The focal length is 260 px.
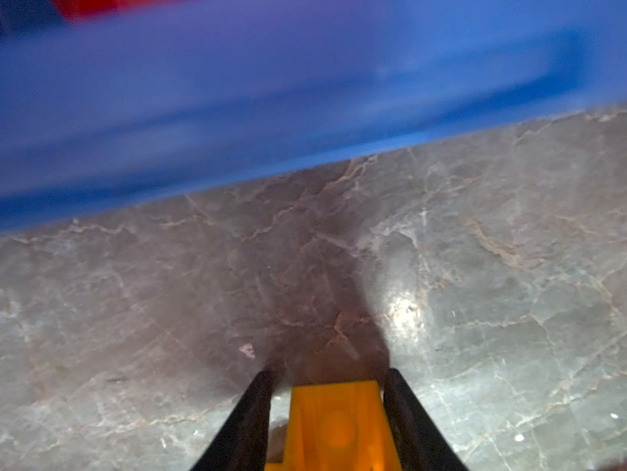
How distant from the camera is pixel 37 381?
0.10 meters

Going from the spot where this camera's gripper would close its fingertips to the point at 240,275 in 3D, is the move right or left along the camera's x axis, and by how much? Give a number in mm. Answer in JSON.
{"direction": "left", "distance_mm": 29}

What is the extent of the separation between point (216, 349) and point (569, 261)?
12.6 cm

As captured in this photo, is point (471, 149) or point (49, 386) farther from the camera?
point (49, 386)

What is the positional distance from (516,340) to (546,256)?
30 mm

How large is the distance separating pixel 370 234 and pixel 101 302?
0.302 ft

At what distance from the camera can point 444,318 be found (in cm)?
9.1

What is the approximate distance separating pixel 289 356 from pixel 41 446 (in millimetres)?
102

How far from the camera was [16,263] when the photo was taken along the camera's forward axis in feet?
0.30

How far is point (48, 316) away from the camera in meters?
0.10

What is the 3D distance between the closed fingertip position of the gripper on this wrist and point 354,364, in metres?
0.01

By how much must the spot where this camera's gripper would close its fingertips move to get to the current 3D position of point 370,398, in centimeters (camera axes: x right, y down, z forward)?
(1.5, 0.1, -0.6)

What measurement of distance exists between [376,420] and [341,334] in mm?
26

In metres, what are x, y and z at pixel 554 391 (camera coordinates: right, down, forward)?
(0.093, 0.056, 0.097)

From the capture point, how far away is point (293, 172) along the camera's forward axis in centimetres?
8.1

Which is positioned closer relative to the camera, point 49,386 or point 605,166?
point 605,166

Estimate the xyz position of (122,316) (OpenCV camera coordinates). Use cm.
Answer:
(-6.5, 2.6, 9.4)

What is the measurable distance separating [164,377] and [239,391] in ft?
0.09

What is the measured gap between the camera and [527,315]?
90mm

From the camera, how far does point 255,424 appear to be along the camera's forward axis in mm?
75

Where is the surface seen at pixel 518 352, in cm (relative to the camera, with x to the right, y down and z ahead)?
(7.6, 4.0, 9.4)

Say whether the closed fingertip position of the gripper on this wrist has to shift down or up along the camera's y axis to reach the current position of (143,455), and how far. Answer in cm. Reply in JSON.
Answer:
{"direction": "down", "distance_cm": 3.0}

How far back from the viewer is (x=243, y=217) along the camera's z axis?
0.279ft

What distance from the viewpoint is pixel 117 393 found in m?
0.10
